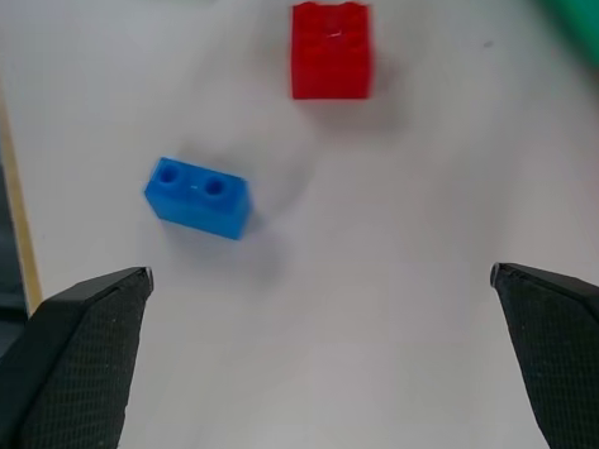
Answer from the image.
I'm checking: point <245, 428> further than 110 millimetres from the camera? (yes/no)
Yes.

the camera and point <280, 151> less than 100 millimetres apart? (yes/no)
No.

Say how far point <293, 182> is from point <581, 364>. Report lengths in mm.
Straight line: 136 millimetres.

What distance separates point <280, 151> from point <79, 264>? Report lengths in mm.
Around 88 millimetres.

